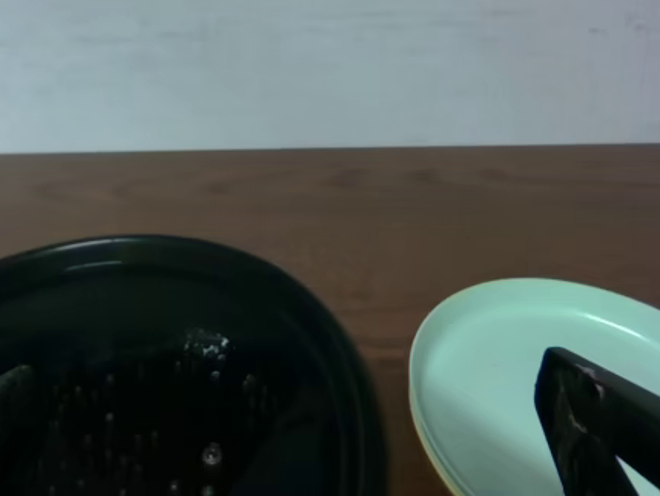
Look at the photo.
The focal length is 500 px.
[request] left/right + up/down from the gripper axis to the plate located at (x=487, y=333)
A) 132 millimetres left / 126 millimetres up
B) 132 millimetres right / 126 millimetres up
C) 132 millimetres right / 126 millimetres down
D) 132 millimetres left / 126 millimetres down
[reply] C
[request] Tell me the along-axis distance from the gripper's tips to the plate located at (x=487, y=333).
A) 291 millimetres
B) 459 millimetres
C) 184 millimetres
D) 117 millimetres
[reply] C
